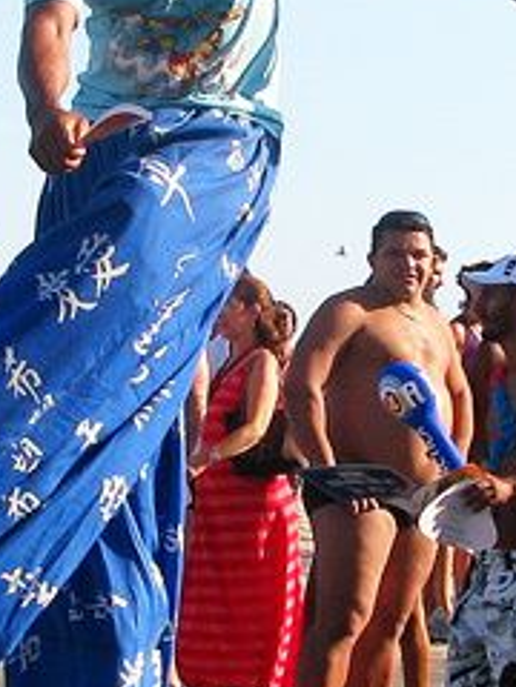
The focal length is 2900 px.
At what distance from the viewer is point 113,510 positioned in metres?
4.72

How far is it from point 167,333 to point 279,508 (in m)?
5.59

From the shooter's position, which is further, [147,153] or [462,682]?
[462,682]

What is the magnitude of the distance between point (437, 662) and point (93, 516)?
872 centimetres

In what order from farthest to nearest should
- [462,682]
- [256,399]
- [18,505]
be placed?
[256,399] → [462,682] → [18,505]

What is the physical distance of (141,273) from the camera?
468cm

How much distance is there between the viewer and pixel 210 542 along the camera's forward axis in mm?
10273

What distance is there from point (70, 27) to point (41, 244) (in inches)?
16.2

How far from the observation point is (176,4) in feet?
16.3

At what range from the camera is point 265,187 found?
4999 millimetres

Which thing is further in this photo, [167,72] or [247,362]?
[247,362]

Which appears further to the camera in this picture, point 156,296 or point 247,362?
point 247,362

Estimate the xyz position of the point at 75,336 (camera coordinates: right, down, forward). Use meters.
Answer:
(-0.29, -0.01, 4.62)

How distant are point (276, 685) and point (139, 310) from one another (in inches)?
223

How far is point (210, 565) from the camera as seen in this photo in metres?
10.2

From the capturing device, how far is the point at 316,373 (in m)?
9.08

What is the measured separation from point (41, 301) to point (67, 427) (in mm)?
212

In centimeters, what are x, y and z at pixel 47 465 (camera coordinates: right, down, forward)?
(-33, 19, 458)

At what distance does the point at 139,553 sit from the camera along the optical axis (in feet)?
15.9

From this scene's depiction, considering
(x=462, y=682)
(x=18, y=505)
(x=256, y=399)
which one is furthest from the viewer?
(x=256, y=399)

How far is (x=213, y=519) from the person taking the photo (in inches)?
406

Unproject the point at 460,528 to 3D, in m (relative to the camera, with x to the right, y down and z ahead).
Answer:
(0.54, 0.49, 7.72)

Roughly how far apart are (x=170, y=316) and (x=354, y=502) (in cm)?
411
